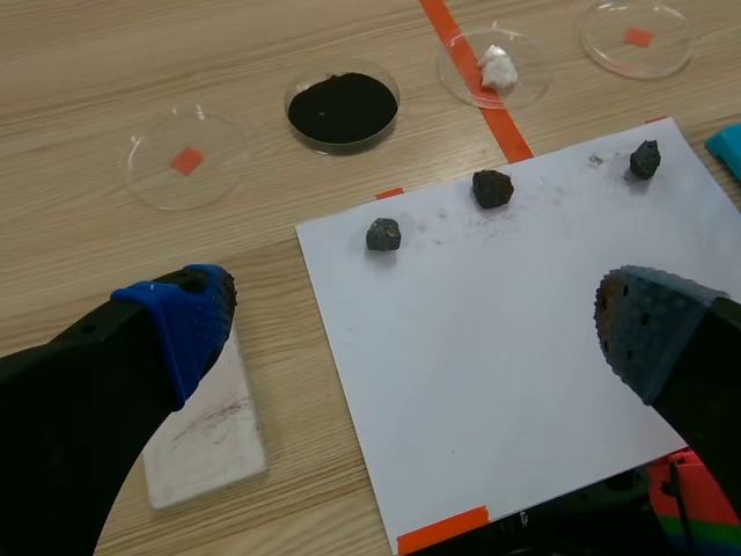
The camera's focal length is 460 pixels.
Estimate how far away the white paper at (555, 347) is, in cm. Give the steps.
Real span ≈ 18.4 cm
Edge pixels: (511, 200), (595, 481)
Apparent span = √((595 - 511)² + (481 - 200)²) = 293 px
Depth = focal length · real span / apparent span = 460 · 18.4 / 293 = 28.9 cm
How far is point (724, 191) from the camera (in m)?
0.32
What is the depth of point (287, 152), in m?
0.34
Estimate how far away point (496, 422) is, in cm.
26.0
